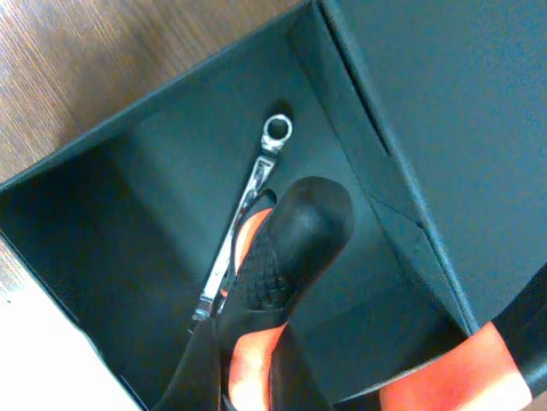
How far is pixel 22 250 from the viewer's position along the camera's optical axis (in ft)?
0.565

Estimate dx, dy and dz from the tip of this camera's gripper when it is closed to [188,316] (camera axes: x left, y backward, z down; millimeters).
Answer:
(57, -179, 49)

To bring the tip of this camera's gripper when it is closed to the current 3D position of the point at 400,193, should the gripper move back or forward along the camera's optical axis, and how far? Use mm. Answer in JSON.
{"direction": "forward", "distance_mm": 100}

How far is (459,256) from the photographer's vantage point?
19.4 cm

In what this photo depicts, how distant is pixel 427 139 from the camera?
0.180 meters

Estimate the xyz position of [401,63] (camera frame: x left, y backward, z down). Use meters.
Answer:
(-0.057, -0.170, -0.064)

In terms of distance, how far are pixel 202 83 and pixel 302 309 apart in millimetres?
177

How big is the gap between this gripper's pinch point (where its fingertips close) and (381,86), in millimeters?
125

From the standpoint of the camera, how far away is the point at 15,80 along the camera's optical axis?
22.2cm

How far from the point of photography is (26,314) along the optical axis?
0.266m

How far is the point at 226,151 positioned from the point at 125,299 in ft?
0.389

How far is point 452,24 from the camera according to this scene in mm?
182

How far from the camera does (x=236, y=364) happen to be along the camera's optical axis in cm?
7.7

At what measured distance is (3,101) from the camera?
225 millimetres

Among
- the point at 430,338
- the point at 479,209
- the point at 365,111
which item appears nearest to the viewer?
the point at 365,111

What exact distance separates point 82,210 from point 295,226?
0.223 m

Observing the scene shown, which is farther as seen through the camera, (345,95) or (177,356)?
(177,356)

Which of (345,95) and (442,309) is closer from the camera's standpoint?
(345,95)

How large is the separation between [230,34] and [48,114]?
12.9cm

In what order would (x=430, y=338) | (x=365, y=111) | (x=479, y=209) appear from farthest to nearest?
(x=430, y=338), (x=479, y=209), (x=365, y=111)

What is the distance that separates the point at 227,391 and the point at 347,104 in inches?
5.92

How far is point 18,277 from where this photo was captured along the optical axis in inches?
10.15

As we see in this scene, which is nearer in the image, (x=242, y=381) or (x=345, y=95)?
(x=242, y=381)

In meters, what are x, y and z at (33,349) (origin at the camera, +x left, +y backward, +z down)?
(0.188, -0.274, 0.113)

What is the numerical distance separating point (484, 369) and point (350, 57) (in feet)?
0.414

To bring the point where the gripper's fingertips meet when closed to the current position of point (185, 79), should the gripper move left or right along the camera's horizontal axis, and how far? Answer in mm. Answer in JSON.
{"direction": "left", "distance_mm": 32}

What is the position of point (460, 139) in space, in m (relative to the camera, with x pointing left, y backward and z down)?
(-0.093, -0.190, -0.033)
